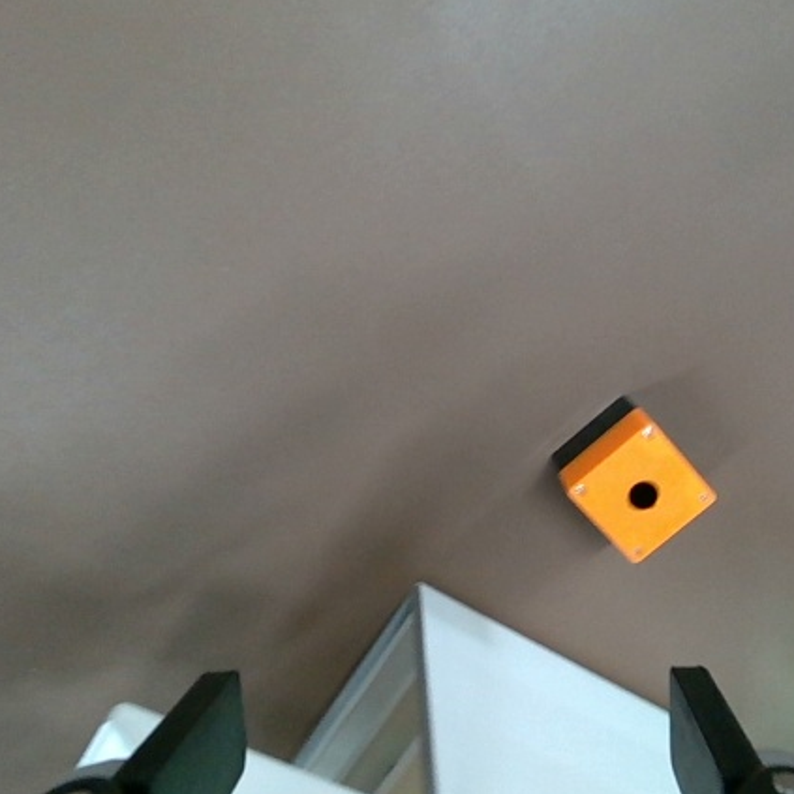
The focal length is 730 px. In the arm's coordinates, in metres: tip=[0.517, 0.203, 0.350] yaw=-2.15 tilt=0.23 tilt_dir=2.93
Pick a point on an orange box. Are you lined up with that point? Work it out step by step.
Orange box: at (622, 470)
Going straight down, the gripper lands at: (438, 335)
Error right in the picture ≈ 0.117 m
Error up in the picture ≈ -0.081 m
Picture right, in the arm's axes = (cos(yaw), sin(yaw)) = (cos(-2.15), sin(-2.15)) = (-0.547, -0.837)
Picture up, in the arm's axes = (-sin(yaw), cos(yaw)) = (0.837, -0.547)
Move = error right · picture right + error up · picture up = 0.117 · (-0.547, -0.837) + (-0.081) · (0.837, -0.547) = (-0.132, -0.054) m
Target = tip + move = (0.517, 0.203) + (-0.132, -0.054) = (0.385, 0.149) m
Length of the move = √((-0.132)² + (-0.054)²) = 0.143 m
Lined up (within 0.02 m)? 0.143 ≥ 0.02, so no
